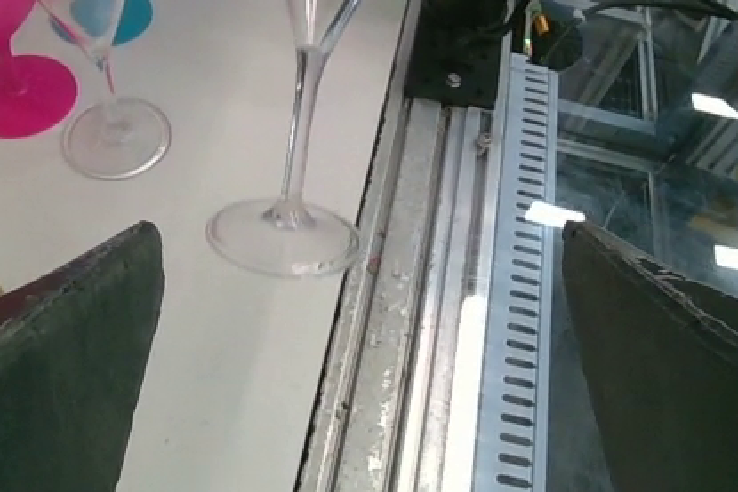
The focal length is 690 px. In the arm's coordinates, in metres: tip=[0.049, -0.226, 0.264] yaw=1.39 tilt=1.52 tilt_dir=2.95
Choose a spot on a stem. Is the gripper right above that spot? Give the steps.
Stem: at (308, 59)
Where the gripper would land: (298, 488)
Error right in the picture ≈ -0.012 m
Error up in the picture ≈ 0.113 m
Picture right, in the arm's axes = (cos(yaw), sin(yaw)) = (cos(1.39), sin(1.39)) = (0.180, 0.984)
Picture up, in the arm's axes = (-sin(yaw), cos(yaw)) = (-0.984, 0.180)
Move = error right · picture right + error up · picture up = -0.012 · (0.180, 0.984) + 0.113 · (-0.984, 0.180) = (-0.113, 0.009) m
Goal = tip + move = (0.049, -0.226) + (-0.113, 0.009) = (-0.064, -0.217) m
Length of the move = √((-0.113)² + 0.009²) = 0.113 m
Lined up (within 0.02 m)? 0.113 ≥ 0.02, so no
